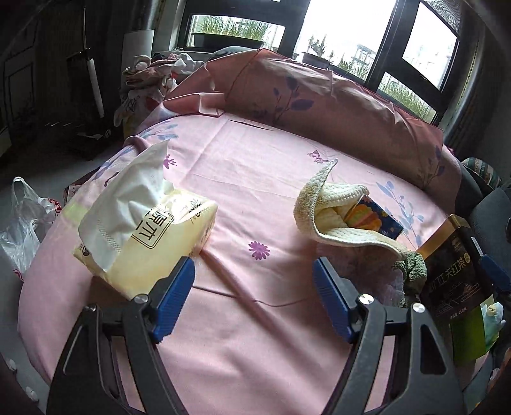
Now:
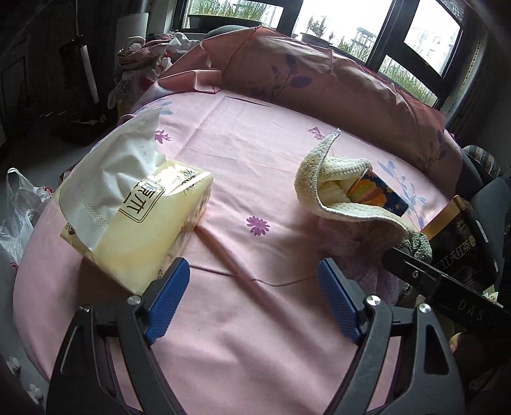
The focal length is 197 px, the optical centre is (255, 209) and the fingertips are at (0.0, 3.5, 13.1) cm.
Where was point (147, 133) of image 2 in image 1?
[156, 162]
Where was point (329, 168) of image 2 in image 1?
[326, 196]
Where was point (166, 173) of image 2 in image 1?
[174, 202]
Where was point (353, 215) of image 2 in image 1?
[347, 240]
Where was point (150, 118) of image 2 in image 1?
[159, 149]
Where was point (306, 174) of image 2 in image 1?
[304, 203]
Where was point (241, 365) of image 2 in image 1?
[242, 377]
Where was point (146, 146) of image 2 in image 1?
[155, 175]
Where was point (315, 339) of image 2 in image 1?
[311, 356]
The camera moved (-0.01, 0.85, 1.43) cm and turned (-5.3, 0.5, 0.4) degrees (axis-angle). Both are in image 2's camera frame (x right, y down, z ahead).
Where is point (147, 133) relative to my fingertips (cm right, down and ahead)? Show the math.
Same point in image 1: (156, 162)
Lens distortion: too large to triangulate
Depth ≈ 13.9 cm
Right of the camera ≈ -9.2 cm
Down from the camera ≈ -6.4 cm
Offset = (right, down, depth) − fingertips = (-9.2, -6.4, 13.9) − (0.0, 3.5, 13.1) = (-9.2, -9.9, 0.8) cm
Is that point where the fingertips would close? no
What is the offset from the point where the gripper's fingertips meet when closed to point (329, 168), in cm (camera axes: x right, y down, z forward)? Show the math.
Same point in image 1: (326, 196)
Lens distortion: small
Without the rotation = (326, 196) rotated by (5.3, -0.5, -0.4) degrees = (325, 177)
Parallax in y = 177 − 168 = 9 px, too small to triangulate
Depth ≈ 19.6 cm
Right of the camera ≈ 7.8 cm
Down from the camera ≈ -4.3 cm
Offset = (right, down, depth) − fingertips = (7.8, -4.3, 19.6) − (0.0, 3.5, 13.1) = (7.8, -7.8, 6.5) cm
Is that point where the fingertips would close? no
